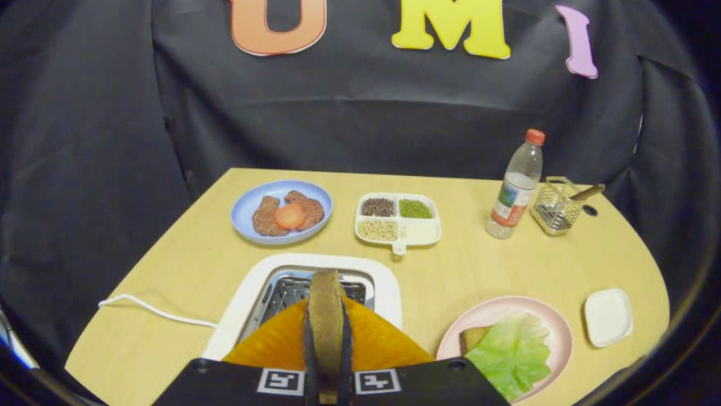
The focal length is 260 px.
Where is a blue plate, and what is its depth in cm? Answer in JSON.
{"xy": [282, 187], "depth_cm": 58.2}
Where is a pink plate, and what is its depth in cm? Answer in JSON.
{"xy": [493, 309], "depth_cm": 27.1}
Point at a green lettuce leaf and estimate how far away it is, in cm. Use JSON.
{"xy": [521, 332], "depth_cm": 21.4}
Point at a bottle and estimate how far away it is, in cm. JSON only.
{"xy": [526, 162], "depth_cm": 35.0}
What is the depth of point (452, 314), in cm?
29.5
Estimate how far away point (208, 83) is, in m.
0.648
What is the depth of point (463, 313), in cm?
29.4
